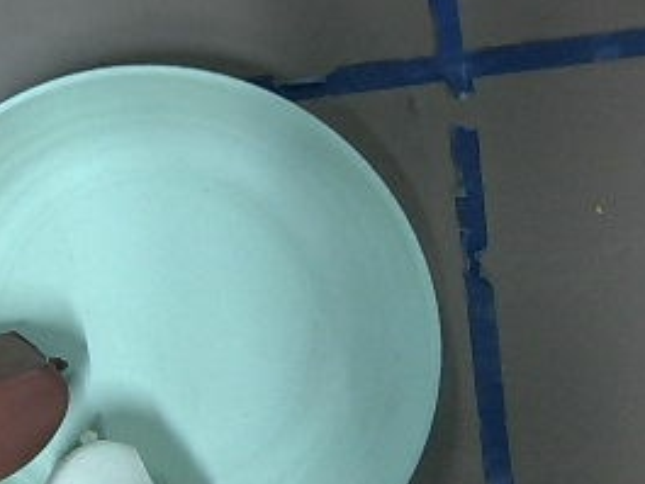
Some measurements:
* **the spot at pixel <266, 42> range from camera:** 0.408 m
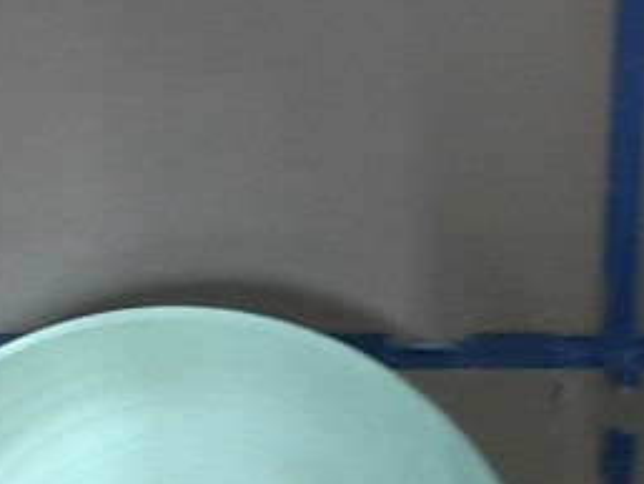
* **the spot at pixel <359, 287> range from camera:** 0.319 m
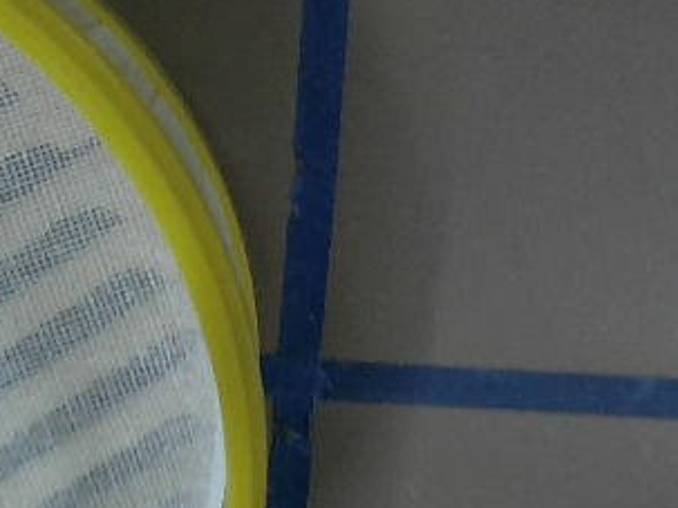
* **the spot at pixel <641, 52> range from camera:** 0.230 m
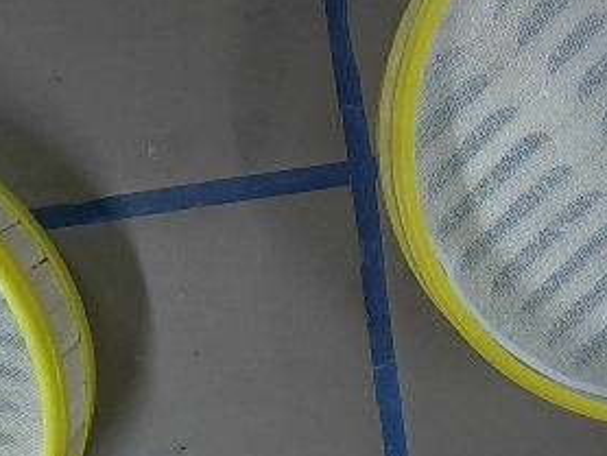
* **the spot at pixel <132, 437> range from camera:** 0.438 m
